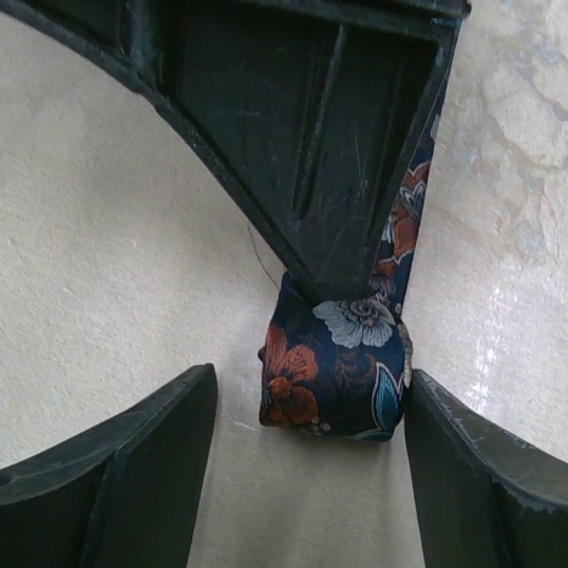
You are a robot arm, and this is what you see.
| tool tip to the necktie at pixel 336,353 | 2.3 cm |
